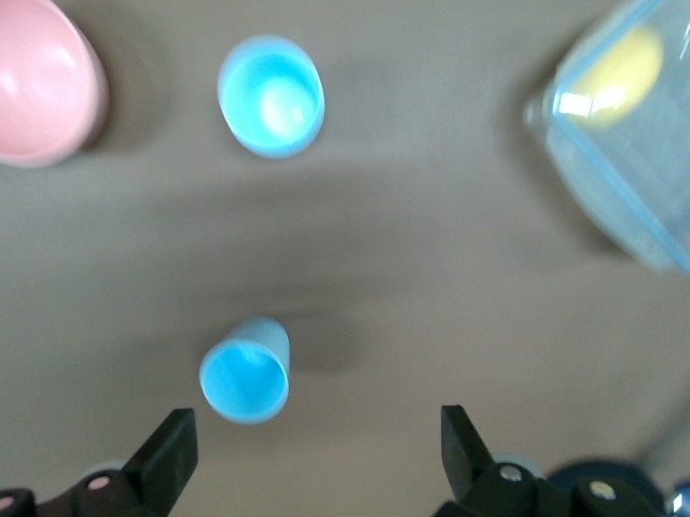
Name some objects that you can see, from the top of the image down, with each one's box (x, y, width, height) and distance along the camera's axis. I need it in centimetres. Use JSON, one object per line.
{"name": "pink bowl", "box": [0, 0, 108, 167], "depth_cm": 37.2}
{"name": "clear plastic container", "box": [525, 0, 165, 273], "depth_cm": 32.1}
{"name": "yellow object", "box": [560, 26, 103, 102], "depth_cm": 31.1}
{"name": "blue cup", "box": [218, 36, 107, 122], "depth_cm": 37.5}
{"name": "blue cup", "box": [199, 317, 91, 107], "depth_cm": 42.4}

